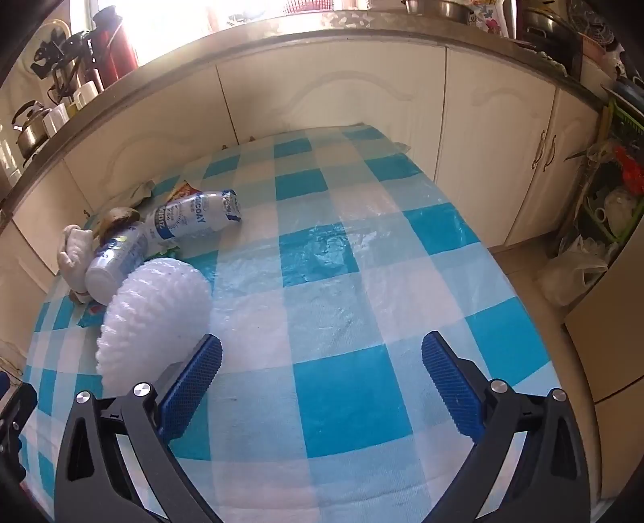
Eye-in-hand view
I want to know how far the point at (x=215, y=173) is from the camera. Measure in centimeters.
31.8 cm
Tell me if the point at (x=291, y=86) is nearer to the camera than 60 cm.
yes
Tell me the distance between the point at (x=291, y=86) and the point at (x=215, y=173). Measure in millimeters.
191 mm
